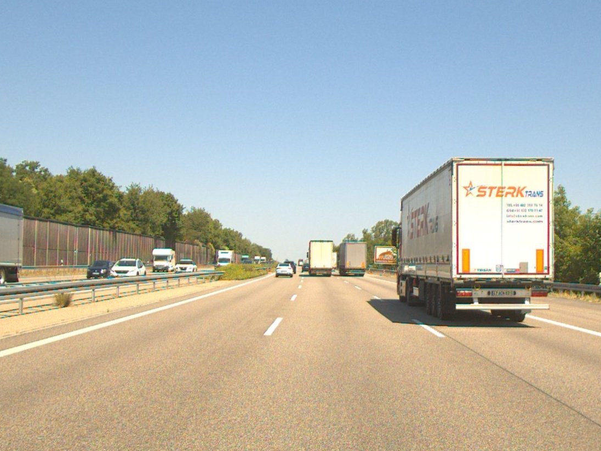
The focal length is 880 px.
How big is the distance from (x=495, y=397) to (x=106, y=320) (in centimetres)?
1458

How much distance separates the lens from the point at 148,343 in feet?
54.8

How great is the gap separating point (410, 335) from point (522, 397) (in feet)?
29.0

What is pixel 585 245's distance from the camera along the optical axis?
51.8 m

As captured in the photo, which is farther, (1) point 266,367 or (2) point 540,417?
(1) point 266,367

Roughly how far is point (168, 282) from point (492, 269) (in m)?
30.6

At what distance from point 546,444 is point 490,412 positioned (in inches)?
62.3

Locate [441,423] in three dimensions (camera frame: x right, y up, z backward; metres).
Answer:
(1.37, -1.83, -8.46)

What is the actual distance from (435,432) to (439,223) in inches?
676

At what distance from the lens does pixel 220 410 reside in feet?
29.7

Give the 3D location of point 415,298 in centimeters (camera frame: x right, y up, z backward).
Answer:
(412, -250, -3145)

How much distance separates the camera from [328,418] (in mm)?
8683

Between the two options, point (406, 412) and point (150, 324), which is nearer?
point (406, 412)

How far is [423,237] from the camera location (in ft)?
93.6

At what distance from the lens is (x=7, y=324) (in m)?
20.7

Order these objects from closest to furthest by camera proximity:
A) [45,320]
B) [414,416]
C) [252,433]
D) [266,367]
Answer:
1. [252,433]
2. [414,416]
3. [266,367]
4. [45,320]

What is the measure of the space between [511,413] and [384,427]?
163 centimetres

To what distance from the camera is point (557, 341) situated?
1771 cm

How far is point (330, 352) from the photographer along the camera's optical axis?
593 inches

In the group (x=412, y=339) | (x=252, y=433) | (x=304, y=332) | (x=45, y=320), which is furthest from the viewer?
(x=45, y=320)

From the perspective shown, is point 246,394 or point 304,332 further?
point 304,332

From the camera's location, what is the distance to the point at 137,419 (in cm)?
848

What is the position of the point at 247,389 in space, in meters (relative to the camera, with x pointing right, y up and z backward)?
(-0.64, -1.89, -10.65)
